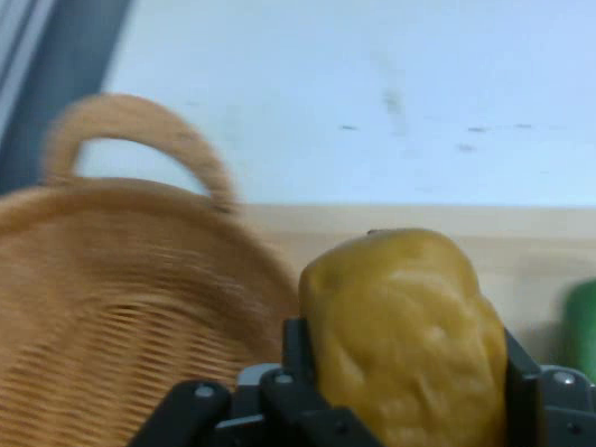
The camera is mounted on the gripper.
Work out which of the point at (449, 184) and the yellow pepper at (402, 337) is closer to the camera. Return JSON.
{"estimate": "yellow pepper at (402, 337)"}
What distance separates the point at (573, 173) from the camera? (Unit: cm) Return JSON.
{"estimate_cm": 43.8}
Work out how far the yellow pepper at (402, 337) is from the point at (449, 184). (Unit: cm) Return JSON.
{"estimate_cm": 31.3}
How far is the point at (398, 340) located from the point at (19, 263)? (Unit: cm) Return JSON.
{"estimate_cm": 29.9}
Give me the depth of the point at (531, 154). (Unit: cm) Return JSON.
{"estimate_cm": 44.8}
